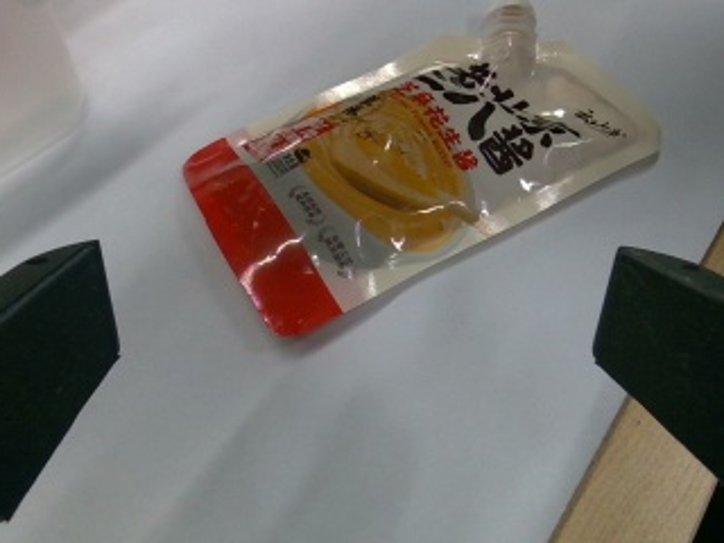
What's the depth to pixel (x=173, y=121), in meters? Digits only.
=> 0.202
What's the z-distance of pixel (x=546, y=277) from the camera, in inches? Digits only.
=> 6.5
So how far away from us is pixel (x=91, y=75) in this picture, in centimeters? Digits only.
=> 21.8
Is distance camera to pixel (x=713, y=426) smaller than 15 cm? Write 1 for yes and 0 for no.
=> 1
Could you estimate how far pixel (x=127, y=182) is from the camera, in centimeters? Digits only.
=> 18.4
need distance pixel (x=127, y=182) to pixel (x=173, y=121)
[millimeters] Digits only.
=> 36
